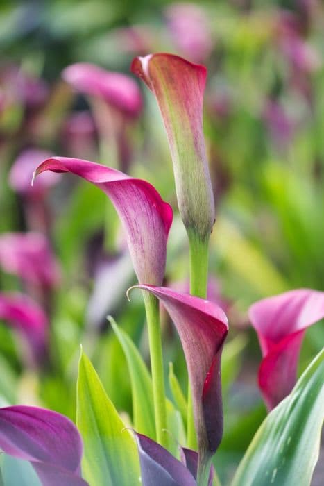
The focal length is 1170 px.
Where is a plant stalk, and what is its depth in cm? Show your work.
Position in the image: (156, 366)
Edge pixels: (150, 294), (166, 448)
Apparent span = sqrt((166 - 150)**2 + (448 - 294)**2) = 155 px
Real span ~ 8.8 cm
Depth = focal length * real span / apparent span = 1170 * 8.8 / 155 = 66.4 cm
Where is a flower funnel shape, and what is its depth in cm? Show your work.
Position in the image: (182, 132)
Edge pixels: (166, 55), (205, 239)
Apparent span = sqrt((205 - 166)**2 + (239 - 55)**2) = 188 px
Real span ~ 10.2 cm
Depth = focal length * real span / apparent span = 1170 * 10.2 / 188 = 63.5 cm
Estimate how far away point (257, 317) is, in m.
0.720
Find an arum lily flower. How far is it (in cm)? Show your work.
Position in the image: (200, 360)
Edge pixels: (186, 294), (208, 462)
Apparent span = sqrt((208 - 186)**2 + (462 - 294)**2) = 169 px
Real span ~ 9.1 cm
Depth = focal length * real span / apparent span = 1170 * 9.1 / 169 = 63.0 cm
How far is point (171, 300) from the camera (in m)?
0.610
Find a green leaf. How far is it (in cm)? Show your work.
Position in the image: (137, 384)
Edge pixels: (109, 316), (151, 437)
Apparent span = sqrt((151 - 109)**2 + (437 - 316)**2) = 128 px
Real span ~ 8.4 cm
Depth = focal length * real span / apparent span = 1170 * 8.4 / 128 = 76.8 cm
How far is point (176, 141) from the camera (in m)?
0.633
